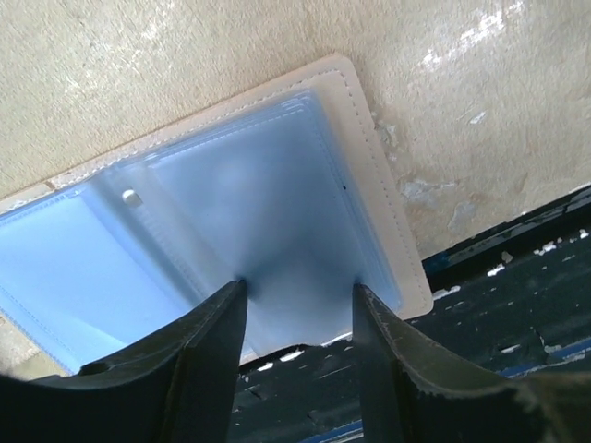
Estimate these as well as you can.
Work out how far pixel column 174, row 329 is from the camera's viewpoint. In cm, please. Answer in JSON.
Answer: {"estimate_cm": 9.7}
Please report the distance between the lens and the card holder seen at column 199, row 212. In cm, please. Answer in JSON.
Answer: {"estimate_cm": 13.4}
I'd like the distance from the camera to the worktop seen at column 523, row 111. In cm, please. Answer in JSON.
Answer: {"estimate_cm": 11.7}
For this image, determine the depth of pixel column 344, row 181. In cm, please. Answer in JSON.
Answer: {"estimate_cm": 12.7}
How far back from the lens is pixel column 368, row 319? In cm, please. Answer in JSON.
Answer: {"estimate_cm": 10.4}
